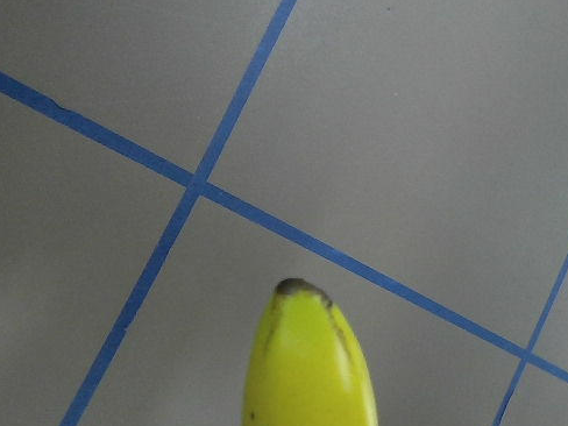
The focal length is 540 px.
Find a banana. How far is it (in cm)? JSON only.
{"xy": [309, 402], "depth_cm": 15.9}
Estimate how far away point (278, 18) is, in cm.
37.4
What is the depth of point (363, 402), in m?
0.162
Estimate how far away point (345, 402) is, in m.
0.159
